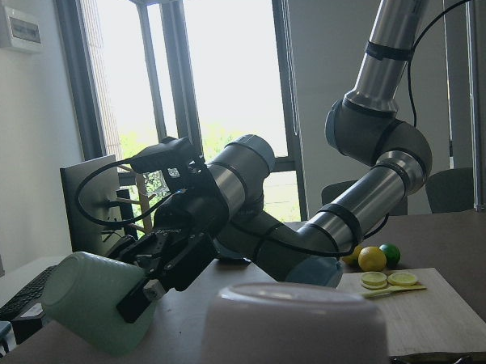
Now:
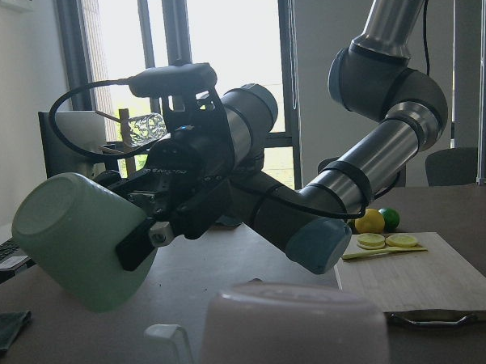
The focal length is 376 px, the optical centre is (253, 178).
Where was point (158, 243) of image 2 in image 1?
moved
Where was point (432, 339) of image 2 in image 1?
out of view
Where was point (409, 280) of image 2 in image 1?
[410, 321]
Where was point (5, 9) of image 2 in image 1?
[15, 53]
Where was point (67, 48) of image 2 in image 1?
[74, 84]
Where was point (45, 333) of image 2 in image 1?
out of view
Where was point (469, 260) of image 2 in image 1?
[465, 297]
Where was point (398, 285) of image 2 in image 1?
[399, 328]
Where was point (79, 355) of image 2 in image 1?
out of view
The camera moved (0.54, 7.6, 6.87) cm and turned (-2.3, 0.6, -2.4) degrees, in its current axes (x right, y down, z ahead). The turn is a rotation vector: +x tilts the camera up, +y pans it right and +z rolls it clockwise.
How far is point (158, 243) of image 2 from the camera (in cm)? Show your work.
Match in image 1: it moved, so can't triangulate
Estimated depth ≈ 26.3 cm
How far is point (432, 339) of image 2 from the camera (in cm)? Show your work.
Match in image 1: out of view, so can't triangulate
Estimated depth ≈ 50.1 cm
